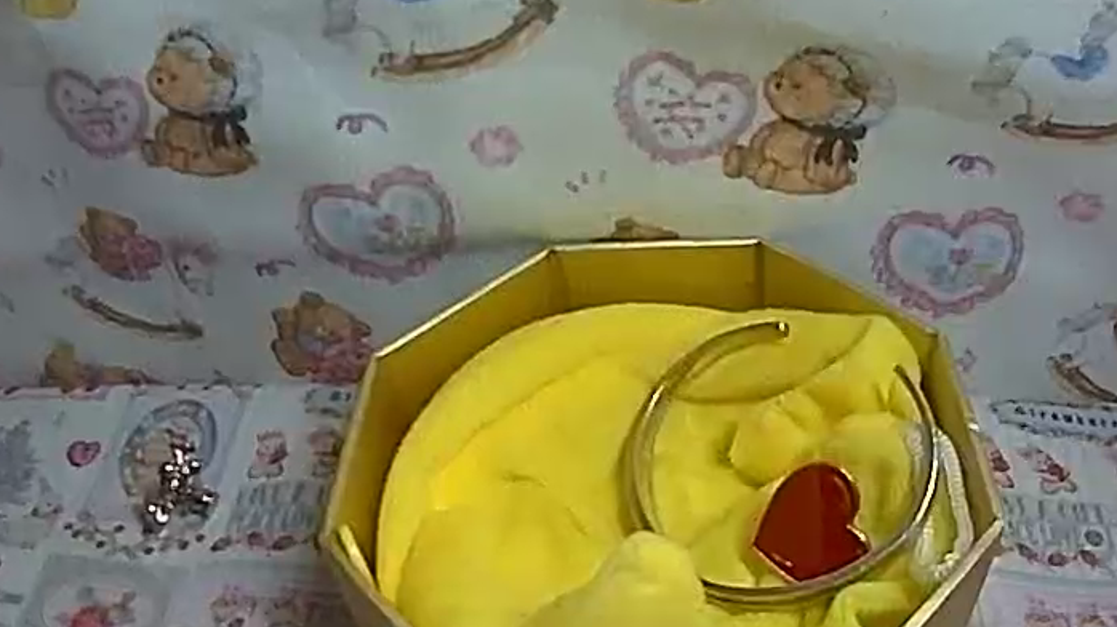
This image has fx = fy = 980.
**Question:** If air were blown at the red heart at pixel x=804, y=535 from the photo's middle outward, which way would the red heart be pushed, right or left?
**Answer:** Right.

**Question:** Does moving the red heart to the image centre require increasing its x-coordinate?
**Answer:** No.

